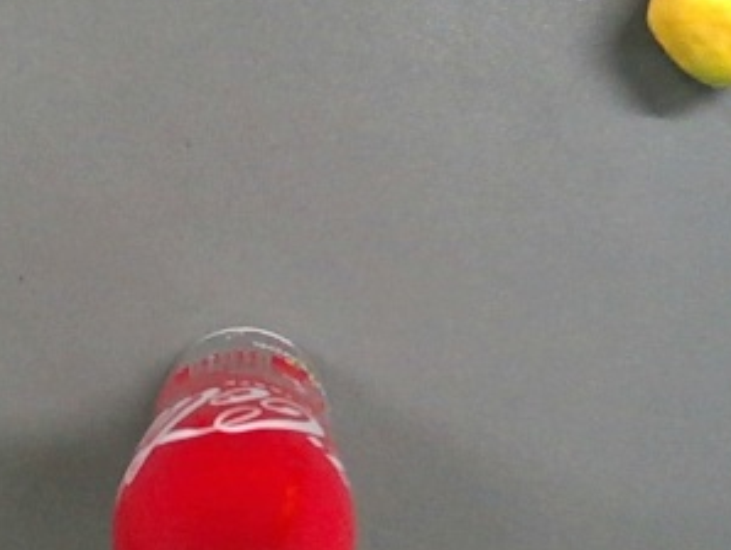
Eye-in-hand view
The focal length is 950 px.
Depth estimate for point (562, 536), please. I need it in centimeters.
31.9 cm

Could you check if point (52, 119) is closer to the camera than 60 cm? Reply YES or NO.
YES

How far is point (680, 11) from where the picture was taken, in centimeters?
27.5 cm

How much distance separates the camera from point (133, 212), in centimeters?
29.0 cm

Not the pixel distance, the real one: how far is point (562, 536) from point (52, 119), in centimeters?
21.2 cm

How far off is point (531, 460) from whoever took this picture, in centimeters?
31.5 cm

